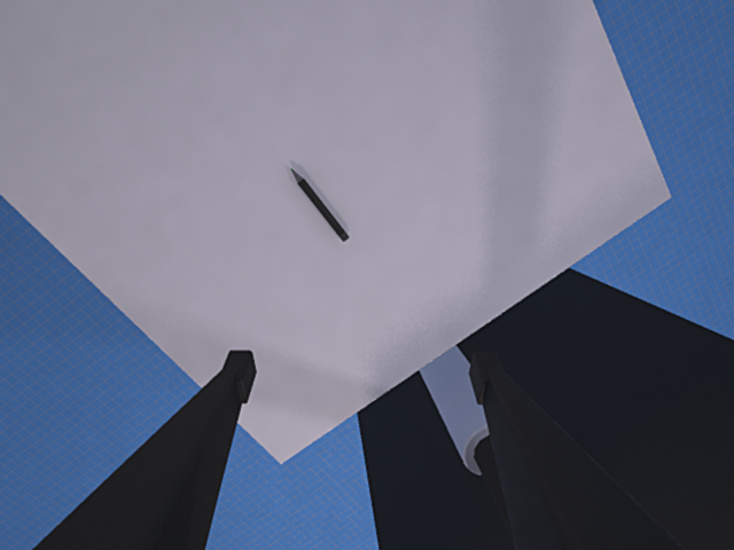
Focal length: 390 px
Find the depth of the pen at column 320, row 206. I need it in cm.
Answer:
43 centimetres
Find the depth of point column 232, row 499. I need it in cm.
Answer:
146 centimetres
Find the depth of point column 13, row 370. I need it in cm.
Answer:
122 centimetres
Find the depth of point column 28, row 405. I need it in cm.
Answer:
125 centimetres
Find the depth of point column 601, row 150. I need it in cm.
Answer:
46 centimetres
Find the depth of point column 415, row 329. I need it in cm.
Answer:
49 centimetres
